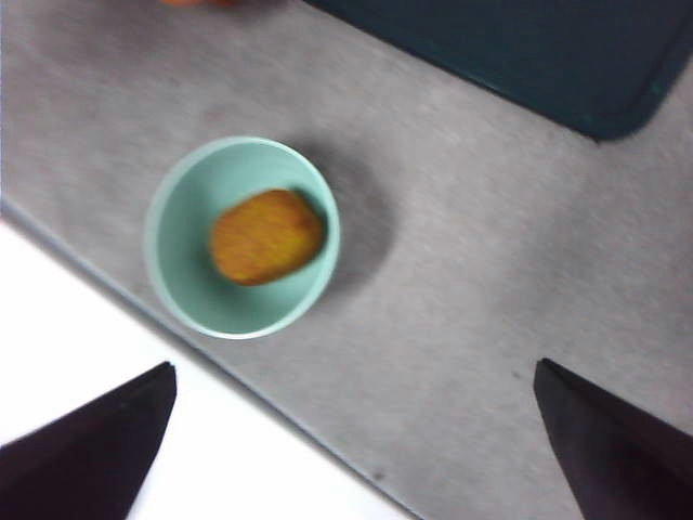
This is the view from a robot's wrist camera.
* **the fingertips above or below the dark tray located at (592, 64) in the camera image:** below
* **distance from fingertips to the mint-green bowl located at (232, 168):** 227 millimeters
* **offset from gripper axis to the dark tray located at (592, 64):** 144 millimeters to the right / 74 millimeters up
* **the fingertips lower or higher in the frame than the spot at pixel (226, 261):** lower
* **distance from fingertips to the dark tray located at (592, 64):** 271 millimeters
